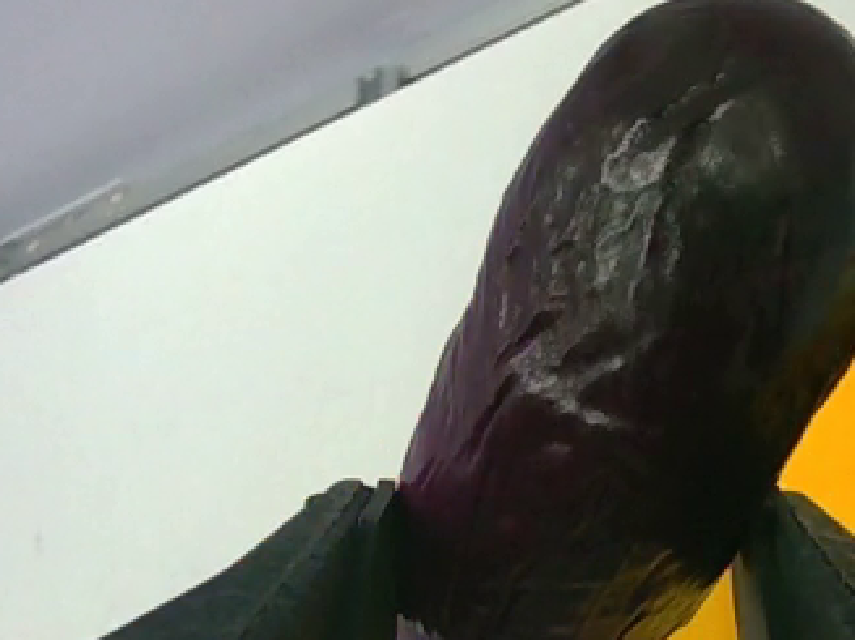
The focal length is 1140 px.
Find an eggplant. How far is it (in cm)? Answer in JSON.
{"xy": [678, 280], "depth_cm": 10.9}
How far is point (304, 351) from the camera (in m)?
0.549
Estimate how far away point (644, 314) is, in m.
0.110
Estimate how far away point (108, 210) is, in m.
0.731
